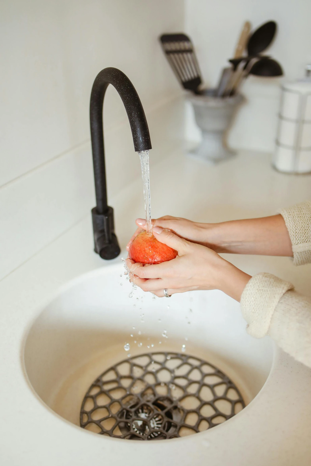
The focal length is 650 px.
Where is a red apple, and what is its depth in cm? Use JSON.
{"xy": [150, 249], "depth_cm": 99.0}
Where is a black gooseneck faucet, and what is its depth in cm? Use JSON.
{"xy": [98, 150], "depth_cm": 102.8}
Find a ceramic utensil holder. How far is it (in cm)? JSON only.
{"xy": [213, 124], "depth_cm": 140.8}
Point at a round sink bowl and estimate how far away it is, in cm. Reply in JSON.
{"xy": [149, 322], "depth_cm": 115.6}
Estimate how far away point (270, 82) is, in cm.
142.4
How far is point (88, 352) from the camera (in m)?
1.12
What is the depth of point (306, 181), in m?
1.37
